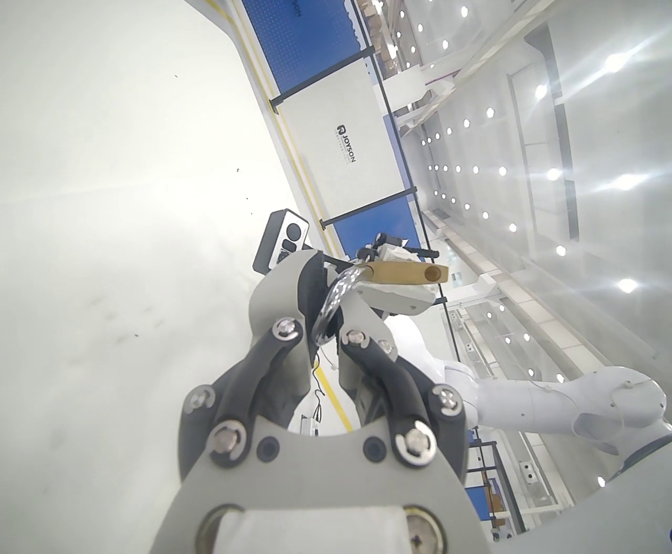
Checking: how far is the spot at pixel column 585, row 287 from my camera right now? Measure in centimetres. 389.4 cm
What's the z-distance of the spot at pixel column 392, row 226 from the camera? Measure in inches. 117.8 in
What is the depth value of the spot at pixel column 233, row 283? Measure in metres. 0.303 m
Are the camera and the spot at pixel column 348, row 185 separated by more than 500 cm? no
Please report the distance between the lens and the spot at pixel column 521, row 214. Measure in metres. 4.807 m
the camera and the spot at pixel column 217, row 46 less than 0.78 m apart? yes
